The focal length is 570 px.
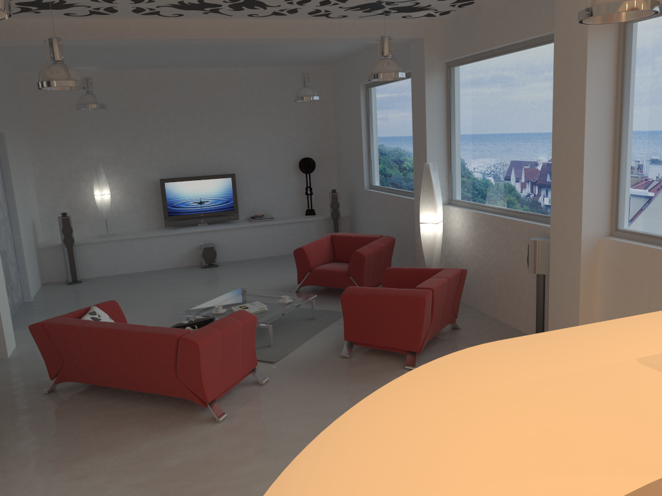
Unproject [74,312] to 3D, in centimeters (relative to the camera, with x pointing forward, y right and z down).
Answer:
(531, -238, 60)

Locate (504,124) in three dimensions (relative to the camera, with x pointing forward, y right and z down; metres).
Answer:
(6.27, 1.90, -1.35)

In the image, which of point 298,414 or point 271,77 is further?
point 271,77

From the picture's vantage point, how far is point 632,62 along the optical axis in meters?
4.57

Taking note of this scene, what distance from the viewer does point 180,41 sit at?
6.36m

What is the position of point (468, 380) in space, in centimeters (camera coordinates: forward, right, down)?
(109, 26, 25)

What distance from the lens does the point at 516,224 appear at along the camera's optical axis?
604 cm

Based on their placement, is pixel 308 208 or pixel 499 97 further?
pixel 308 208

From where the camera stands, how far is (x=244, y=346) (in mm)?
5068

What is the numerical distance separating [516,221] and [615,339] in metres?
5.04

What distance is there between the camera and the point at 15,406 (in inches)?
199

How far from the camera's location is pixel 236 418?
460 cm

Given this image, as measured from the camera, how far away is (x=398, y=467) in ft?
3.10

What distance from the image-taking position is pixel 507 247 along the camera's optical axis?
20.5ft

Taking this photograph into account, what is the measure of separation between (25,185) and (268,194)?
419 cm

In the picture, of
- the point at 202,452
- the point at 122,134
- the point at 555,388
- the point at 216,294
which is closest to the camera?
the point at 555,388

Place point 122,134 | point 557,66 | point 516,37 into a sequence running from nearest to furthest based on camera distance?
point 557,66, point 516,37, point 122,134

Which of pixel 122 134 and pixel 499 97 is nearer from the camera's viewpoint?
pixel 499 97

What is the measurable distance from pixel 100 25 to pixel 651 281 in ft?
18.8

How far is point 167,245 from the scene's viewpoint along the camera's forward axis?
33.3 ft

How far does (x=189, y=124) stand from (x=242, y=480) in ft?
26.2

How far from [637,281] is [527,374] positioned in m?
4.11

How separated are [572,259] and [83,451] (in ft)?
14.0
